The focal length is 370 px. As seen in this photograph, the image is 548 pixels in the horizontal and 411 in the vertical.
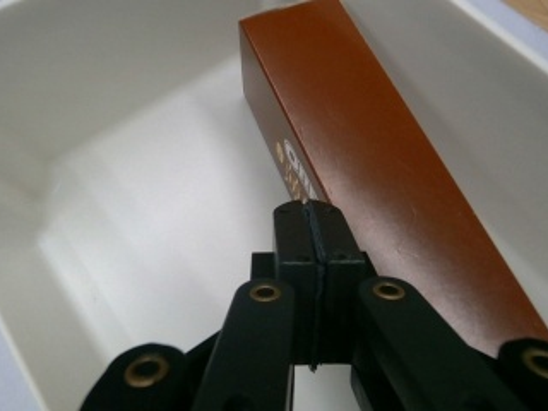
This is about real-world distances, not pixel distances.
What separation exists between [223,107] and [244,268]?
3.72 inches

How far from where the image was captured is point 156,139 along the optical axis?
0.204m

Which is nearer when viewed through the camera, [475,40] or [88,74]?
[475,40]

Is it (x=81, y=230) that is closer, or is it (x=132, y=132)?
(x=81, y=230)

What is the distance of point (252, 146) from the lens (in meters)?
0.206

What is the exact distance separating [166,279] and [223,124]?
0.091m

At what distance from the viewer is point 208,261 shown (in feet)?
0.593

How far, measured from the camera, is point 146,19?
17.0 centimetres

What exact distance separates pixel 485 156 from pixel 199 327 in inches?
5.96

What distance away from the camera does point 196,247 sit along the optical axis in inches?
7.22

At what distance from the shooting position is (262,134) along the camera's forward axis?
0.678 ft

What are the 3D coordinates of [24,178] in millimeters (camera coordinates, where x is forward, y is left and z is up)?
(176, 118, 13)

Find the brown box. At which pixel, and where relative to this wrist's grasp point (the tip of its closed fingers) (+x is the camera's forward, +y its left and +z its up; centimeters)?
(365, 129), offset (3.6, -2.8, 3.7)

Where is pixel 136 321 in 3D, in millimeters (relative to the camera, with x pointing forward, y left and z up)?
(169, 63, -53)

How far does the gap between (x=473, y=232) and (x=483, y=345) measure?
4.6cm

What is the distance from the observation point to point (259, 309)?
6.6 cm

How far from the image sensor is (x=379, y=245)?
0.430 ft

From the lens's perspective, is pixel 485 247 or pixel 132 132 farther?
pixel 132 132
